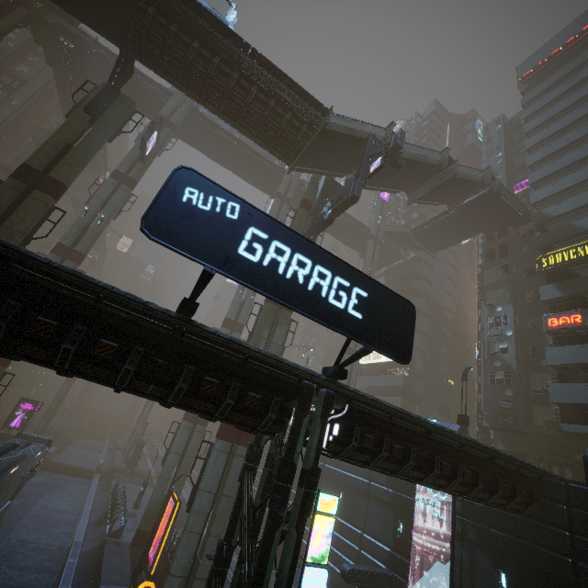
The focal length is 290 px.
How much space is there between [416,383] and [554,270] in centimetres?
2025

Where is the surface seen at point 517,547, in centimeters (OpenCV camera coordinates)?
(1038, 1174, 1364)

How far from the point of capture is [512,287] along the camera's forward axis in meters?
31.1

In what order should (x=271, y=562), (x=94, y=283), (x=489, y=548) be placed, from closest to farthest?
(x=94, y=283) < (x=271, y=562) < (x=489, y=548)

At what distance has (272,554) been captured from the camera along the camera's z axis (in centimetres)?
795

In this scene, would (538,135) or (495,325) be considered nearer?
(495,325)

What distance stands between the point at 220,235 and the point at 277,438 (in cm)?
706

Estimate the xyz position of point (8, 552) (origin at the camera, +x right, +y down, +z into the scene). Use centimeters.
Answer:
(-1856, 1682, 1912)

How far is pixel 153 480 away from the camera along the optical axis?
135 ft

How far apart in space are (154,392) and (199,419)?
21167 mm

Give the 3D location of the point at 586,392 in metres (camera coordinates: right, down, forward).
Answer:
(21.18, 7.15, 21.28)

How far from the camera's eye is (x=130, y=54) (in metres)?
18.6

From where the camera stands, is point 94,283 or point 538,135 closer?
point 94,283

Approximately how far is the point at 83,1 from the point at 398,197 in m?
50.1

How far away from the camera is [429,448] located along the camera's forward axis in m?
11.2

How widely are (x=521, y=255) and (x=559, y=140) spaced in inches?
514

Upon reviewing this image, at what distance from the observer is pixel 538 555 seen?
12953 millimetres

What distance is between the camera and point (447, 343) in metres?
44.9

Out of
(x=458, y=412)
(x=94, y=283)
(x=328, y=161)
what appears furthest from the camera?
(x=458, y=412)

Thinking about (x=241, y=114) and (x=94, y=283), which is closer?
(x=94, y=283)

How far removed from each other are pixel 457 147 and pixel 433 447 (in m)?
63.8

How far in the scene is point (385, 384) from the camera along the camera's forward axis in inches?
1603

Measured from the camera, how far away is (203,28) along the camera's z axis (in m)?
17.2
